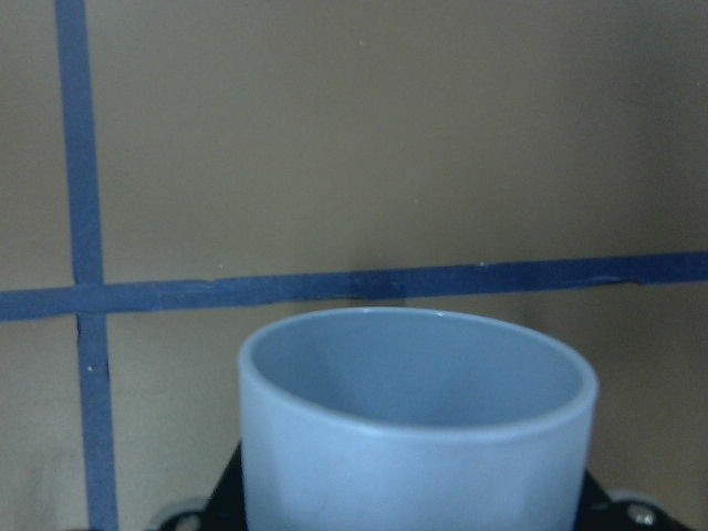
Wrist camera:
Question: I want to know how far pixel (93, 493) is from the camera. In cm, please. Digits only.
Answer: 17.1

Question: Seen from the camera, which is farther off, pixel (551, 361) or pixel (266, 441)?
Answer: pixel (551, 361)

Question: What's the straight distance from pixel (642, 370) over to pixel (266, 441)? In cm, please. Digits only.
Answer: 13.1

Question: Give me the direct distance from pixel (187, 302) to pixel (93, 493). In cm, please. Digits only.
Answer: 7.2

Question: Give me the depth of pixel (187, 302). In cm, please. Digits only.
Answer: 17.1

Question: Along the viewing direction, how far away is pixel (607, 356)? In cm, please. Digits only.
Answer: 17.2

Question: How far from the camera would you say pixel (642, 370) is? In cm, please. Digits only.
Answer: 17.2

